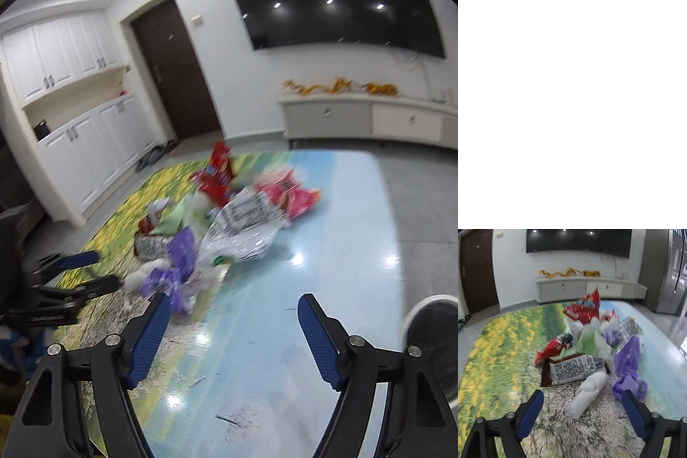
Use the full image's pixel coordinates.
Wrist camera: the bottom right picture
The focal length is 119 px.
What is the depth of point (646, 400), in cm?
16.6
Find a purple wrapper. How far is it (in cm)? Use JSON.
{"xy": [629, 368], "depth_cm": 16.3}
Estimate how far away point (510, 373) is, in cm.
18.7
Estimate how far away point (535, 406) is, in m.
0.085
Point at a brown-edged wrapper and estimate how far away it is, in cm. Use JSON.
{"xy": [574, 369], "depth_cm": 16.8}
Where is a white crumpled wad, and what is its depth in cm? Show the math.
Pixel: (589, 392)
Endpoints: (578, 387), (594, 400)
Size in pixels = sqrt((594 - 578)^2 + (400 - 387)^2) = 21 px
Real size: about 2.8 cm
Distance = focal length * real size / size in pixels = 119 * 2.8 / 21 = 15.9 cm
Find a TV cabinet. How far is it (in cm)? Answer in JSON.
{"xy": [590, 287], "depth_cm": 137.7}
